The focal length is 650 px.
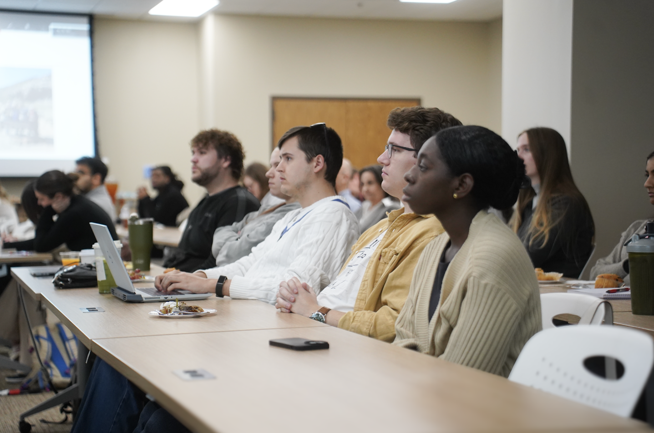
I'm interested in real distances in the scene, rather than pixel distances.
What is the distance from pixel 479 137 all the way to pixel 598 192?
8.05 feet

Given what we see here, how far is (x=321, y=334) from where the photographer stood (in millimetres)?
1559

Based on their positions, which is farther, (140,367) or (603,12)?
(603,12)

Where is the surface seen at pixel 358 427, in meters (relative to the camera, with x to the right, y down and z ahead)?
(0.04, 0.29, 0.89)

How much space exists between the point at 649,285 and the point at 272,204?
215 centimetres

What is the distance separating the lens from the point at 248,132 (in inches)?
323

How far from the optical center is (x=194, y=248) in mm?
3326

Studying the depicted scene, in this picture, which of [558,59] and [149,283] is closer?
[149,283]

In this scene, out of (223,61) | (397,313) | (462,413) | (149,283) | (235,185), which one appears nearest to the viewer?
(462,413)

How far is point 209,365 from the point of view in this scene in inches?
49.2

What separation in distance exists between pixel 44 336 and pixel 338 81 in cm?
574

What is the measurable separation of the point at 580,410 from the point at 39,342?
3281 mm

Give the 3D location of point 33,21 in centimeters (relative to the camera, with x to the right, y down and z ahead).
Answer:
(-357, -238, 789)

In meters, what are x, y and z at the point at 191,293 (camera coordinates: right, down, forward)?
(-0.48, 0.27, 2.28)

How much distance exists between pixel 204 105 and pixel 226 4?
1452 millimetres

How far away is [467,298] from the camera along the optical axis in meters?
1.35

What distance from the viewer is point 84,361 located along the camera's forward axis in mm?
2537

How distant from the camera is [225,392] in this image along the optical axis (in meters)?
1.06

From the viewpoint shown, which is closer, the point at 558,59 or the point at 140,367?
the point at 140,367

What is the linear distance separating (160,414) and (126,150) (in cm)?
731

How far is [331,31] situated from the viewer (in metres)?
8.35

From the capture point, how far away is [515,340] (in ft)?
4.52

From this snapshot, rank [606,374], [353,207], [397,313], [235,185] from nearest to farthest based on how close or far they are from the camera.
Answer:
[606,374], [397,313], [235,185], [353,207]
